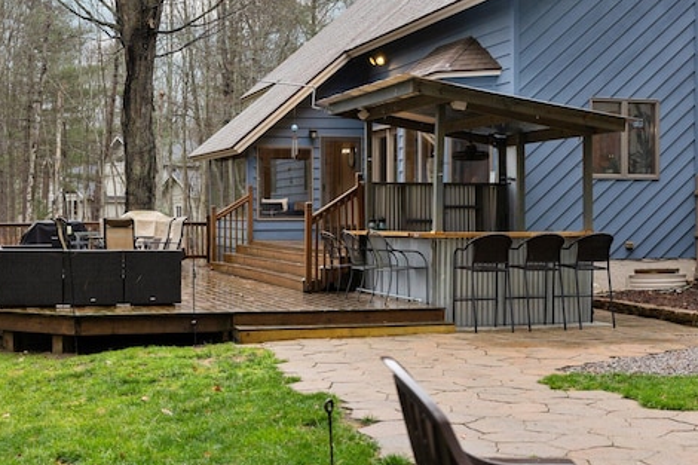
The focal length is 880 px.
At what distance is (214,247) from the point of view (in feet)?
56.2

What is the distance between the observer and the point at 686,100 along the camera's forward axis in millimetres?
12744

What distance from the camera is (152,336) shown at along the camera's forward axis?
9.85 m

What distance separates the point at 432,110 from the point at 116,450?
6727 millimetres

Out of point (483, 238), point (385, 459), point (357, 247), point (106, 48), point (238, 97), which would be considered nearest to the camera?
point (385, 459)

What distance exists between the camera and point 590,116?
1008cm

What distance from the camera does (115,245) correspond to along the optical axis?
1275 centimetres

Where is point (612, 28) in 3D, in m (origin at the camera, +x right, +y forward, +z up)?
(3.70, 12.37, 2.85)

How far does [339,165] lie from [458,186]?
6724mm

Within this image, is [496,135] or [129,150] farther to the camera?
[129,150]

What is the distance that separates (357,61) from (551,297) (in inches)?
299

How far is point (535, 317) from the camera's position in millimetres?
10399

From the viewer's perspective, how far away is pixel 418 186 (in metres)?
11.4

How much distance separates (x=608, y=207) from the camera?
40.8 feet

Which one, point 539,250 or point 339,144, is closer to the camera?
point 539,250

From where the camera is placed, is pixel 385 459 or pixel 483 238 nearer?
pixel 385 459

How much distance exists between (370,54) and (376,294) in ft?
19.2

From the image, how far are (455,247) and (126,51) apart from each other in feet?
24.6

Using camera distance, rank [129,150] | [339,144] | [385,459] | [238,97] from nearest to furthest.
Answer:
[385,459] < [129,150] < [339,144] < [238,97]

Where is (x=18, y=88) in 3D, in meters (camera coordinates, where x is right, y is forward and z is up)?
(-11.10, 29.61, 4.84)

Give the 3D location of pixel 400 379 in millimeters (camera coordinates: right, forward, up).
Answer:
(124, 2139, -355)

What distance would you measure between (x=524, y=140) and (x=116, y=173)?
3078 cm

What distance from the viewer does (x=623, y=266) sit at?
12583 mm
